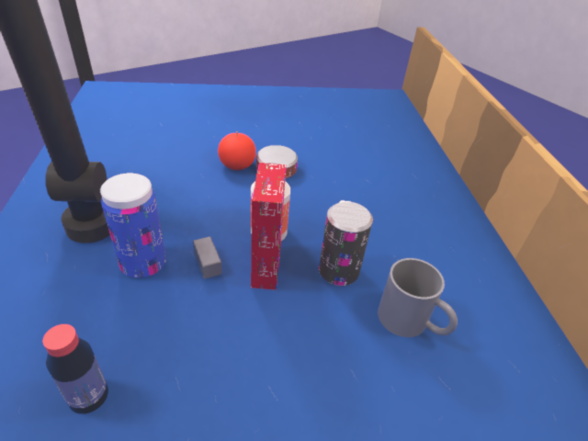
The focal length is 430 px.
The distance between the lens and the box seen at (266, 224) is 57 cm.
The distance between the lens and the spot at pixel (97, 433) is 49 cm.
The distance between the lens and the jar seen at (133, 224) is 59 cm.
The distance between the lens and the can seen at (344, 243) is 61 cm.
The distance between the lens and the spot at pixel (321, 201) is 83 cm.
